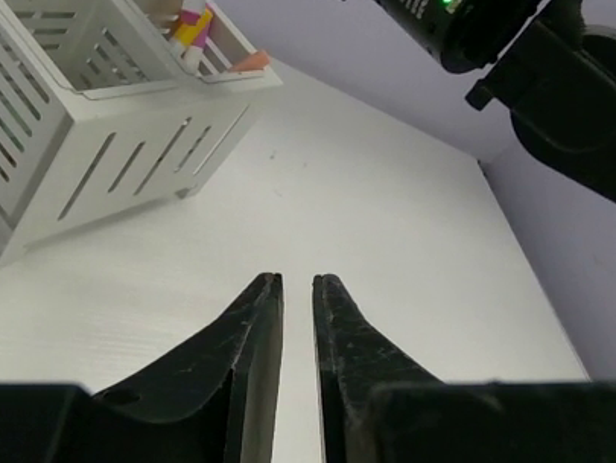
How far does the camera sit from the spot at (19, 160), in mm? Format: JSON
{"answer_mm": 323}
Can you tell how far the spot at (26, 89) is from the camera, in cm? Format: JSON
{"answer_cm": 29.8}
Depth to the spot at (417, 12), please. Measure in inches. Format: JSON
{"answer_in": 9.9}
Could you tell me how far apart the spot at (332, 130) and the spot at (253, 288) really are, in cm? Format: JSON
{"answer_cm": 61.2}
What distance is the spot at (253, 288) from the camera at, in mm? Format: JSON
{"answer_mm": 132}
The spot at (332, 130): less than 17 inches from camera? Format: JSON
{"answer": false}
